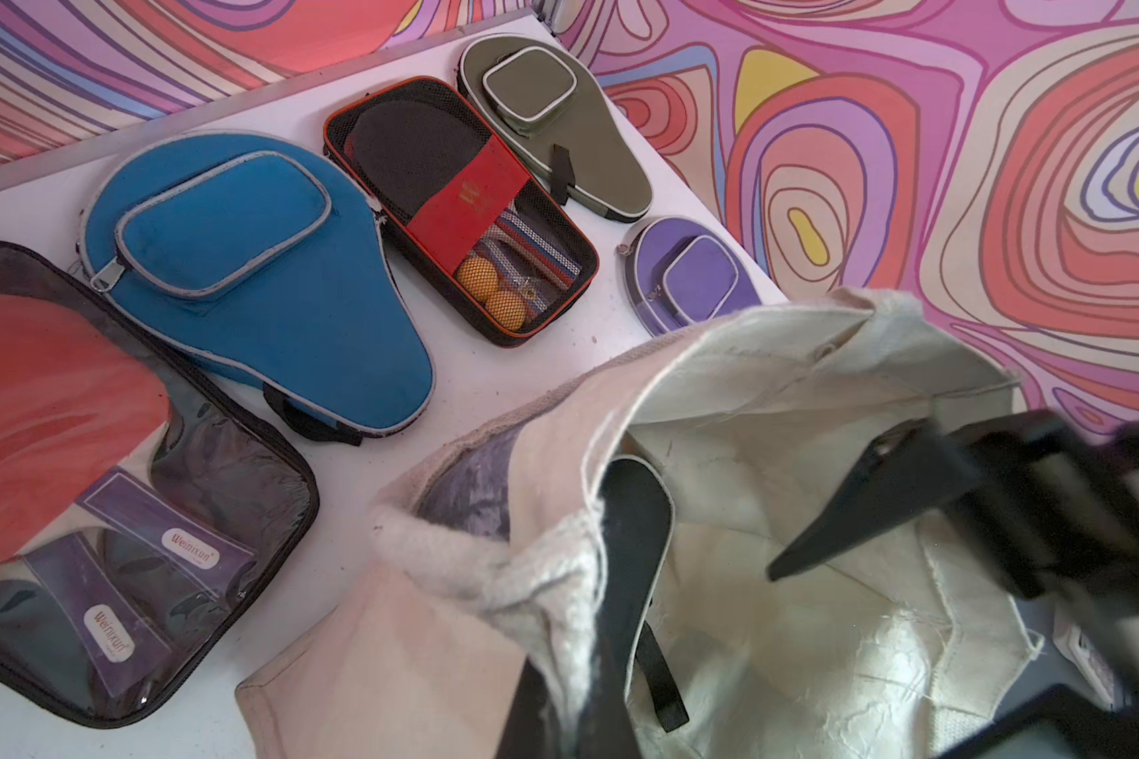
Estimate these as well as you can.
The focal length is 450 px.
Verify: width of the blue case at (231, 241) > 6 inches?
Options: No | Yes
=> Yes
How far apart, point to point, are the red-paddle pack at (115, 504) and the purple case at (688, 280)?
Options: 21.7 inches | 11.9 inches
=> 21.7 inches
